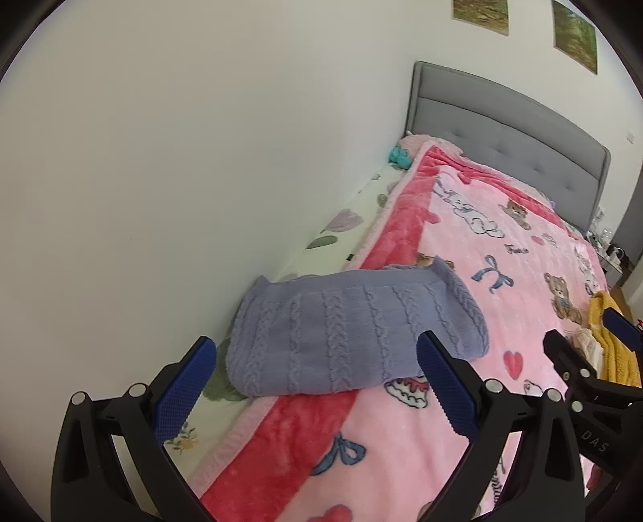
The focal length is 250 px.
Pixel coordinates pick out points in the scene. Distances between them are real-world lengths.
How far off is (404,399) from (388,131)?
47.76 inches

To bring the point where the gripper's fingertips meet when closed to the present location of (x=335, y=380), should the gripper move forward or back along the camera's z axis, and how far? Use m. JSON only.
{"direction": "forward", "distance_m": 0.269}

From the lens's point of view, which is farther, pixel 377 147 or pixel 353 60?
pixel 377 147

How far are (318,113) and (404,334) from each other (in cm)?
56.6

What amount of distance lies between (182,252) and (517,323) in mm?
813

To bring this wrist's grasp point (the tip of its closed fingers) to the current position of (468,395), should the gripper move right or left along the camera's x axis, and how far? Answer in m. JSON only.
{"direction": "right", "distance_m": 0.051}

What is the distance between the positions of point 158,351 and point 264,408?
0.233 metres

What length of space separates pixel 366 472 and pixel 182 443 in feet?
1.204

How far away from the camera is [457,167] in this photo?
3.525 feet

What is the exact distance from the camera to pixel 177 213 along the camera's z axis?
33.9cm

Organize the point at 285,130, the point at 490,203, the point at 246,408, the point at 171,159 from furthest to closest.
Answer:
the point at 490,203 > the point at 285,130 > the point at 246,408 > the point at 171,159

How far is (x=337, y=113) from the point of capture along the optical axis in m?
0.629

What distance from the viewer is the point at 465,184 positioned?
40.70 inches

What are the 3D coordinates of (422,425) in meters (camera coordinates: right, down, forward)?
(0.196, 0.292, 0.368)

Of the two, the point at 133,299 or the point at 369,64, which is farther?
the point at 369,64

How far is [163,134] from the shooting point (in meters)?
0.253

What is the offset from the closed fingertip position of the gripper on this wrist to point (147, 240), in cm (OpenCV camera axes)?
(-25.7, -8.0, 17.3)

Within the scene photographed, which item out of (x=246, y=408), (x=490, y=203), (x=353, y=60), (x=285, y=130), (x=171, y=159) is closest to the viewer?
(x=171, y=159)

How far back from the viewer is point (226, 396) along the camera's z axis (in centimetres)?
45.2

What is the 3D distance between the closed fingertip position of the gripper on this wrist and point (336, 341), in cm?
31.7

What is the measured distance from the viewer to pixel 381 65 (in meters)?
0.730

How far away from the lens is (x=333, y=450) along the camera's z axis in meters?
0.348

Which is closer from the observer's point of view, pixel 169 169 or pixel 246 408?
pixel 169 169

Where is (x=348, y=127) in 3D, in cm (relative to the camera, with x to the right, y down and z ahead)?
(10.0, -48.2, 73.1)

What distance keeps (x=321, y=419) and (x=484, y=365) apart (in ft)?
1.243

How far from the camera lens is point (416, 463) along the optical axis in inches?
12.46

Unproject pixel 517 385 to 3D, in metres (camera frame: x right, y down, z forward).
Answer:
(0.455, 0.264, 0.383)
